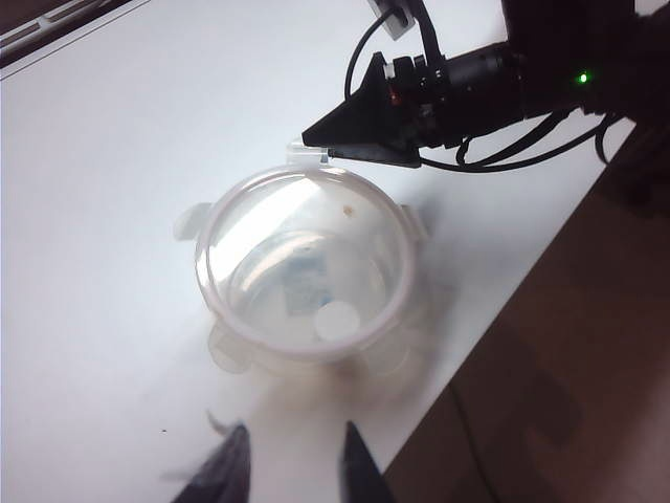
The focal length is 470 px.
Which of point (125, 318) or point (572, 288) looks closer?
point (125, 318)

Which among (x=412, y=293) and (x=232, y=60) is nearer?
(x=412, y=293)

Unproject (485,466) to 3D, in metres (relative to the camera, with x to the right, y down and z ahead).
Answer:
(0.309, 0.469, 1.047)

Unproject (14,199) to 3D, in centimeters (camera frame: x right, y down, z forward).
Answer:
(-30.5, -4.9, 44.2)

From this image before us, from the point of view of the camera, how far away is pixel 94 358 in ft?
1.229

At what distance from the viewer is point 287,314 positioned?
0.403 meters

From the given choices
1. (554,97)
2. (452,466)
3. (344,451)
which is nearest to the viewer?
(554,97)

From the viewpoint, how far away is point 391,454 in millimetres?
356

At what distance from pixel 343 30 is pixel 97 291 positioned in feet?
1.372

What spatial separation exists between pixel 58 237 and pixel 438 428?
35.75 inches

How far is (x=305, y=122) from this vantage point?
1.687ft

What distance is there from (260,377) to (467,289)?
0.196 m

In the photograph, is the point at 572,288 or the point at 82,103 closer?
the point at 82,103

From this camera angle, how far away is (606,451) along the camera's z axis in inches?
42.41

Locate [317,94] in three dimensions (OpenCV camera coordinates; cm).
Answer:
(-3.0, -17.8, 53.7)

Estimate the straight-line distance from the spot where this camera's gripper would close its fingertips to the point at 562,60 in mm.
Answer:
269

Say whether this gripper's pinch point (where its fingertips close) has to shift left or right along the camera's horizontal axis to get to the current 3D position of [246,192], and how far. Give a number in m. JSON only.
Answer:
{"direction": "left", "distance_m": 0.068}

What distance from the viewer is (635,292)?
1288mm

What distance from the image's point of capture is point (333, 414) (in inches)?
14.45

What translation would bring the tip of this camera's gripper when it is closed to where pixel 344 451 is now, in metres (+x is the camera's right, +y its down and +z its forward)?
(0.010, 0.109, 0.259)

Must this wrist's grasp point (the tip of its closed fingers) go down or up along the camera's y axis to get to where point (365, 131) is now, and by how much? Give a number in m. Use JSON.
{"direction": "up", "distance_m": 0.116}

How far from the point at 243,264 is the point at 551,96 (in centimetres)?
26.6

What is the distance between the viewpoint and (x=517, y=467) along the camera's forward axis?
1.050m

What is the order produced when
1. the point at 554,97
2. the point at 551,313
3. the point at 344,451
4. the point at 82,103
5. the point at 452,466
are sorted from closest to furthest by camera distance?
the point at 554,97 < the point at 344,451 < the point at 82,103 < the point at 452,466 < the point at 551,313

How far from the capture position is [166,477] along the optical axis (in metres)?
0.338

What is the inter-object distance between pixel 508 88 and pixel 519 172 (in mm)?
222

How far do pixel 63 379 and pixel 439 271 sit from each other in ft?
1.048
